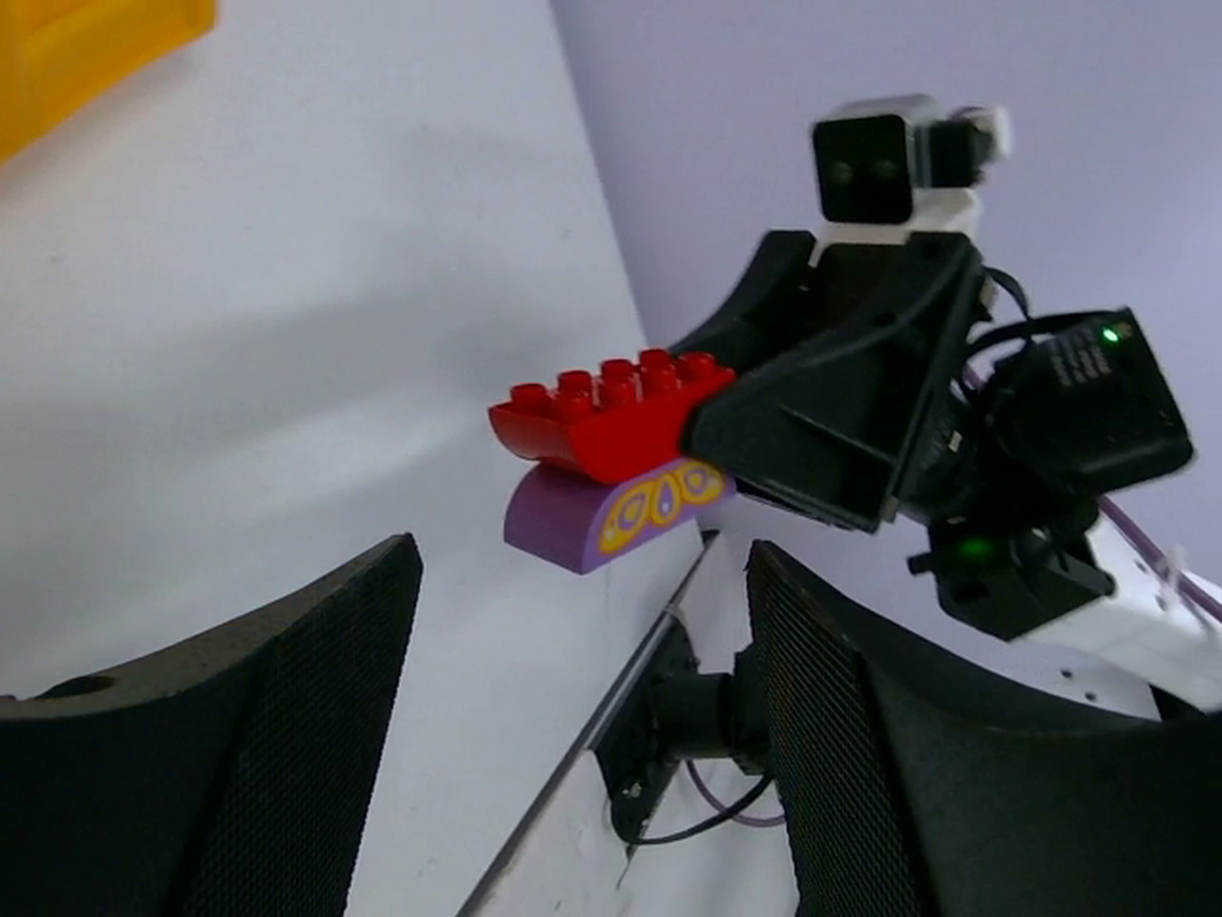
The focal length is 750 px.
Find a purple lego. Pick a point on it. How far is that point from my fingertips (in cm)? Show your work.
Where the fingertips would meet: at (578, 552), depth: about 14.9 cm
Purple lego: at (569, 520), depth: about 18.5 cm
Ahead = object depth - fingertip depth = 18.5 - 14.9 = 3.6 cm
Right of the fingertips: about -0.4 cm
Down from the fingertips: about -0.4 cm
Straight-line distance = sqrt(ahead^2 + right^2 + down^2) = sqrt(3.6^2 + (-0.4)^2 + (-0.4)^2) = 3.6 cm
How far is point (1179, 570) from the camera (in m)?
0.390
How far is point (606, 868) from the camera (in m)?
0.484
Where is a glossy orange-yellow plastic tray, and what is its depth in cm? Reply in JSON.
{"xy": [65, 48], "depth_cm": 22.0}
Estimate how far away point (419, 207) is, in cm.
44.8
